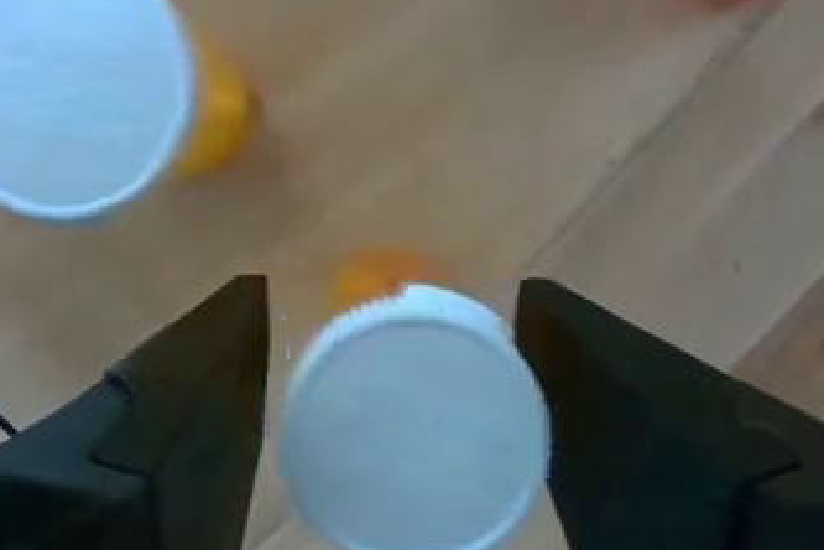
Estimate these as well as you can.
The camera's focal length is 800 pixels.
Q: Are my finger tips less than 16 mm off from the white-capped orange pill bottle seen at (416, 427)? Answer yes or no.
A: no
